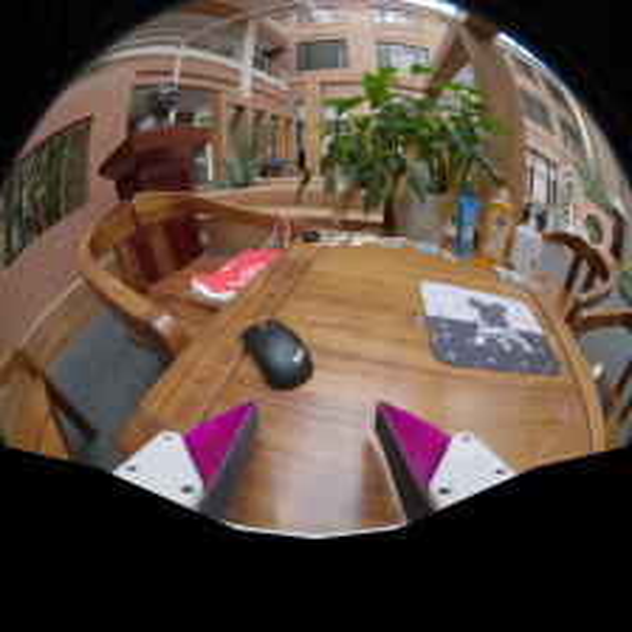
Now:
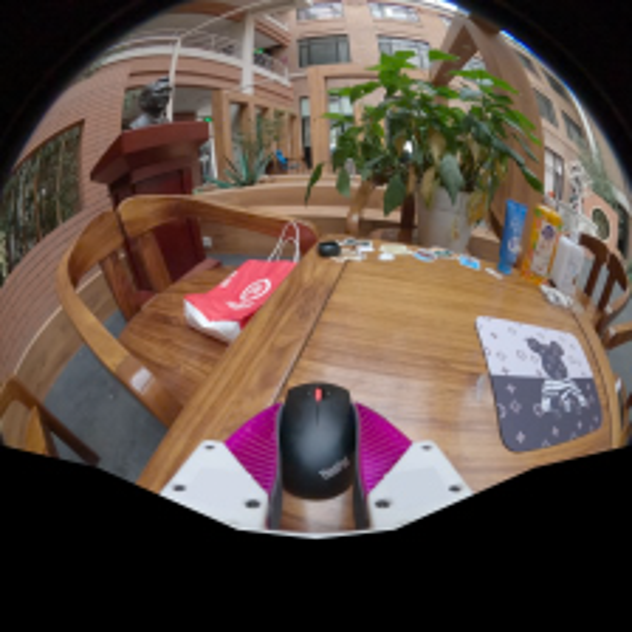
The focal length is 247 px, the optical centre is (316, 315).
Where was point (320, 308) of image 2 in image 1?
[301, 273]
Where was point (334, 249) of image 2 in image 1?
[315, 237]
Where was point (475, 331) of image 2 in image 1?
[418, 290]
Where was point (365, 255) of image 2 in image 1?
[340, 242]
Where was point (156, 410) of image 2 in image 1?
[173, 347]
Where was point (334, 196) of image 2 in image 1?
[322, 198]
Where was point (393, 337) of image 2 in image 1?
[352, 290]
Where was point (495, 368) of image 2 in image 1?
[431, 311]
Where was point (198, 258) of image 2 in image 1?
[197, 253]
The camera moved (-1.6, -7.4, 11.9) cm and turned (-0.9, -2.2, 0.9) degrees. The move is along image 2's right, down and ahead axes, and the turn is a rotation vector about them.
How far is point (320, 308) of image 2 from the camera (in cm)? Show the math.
Same point in image 1: (301, 273)
Lens distortion: small
Without the rotation = (301, 273) rotated by (0.9, 2.2, -0.9) degrees = (310, 269)
Shift in y = 269 − 308 = -39 px
Pixels from centre = 269 − 315 = -46 px
Depth = (focal length × move down − pixels from centre × move ahead) ÷ shift = (247 × (-7.4) − (-46) × 11.9) ÷ (-39) = (-1827.8 − (-547.4)) ÷ (-39) = -1280.4 ÷ (-39) = 32.8 cm
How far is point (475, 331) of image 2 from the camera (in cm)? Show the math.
Same point in image 1: (418, 290)
Lens distortion: too large to triangulate
Depth by eye ≈ 27.5 cm
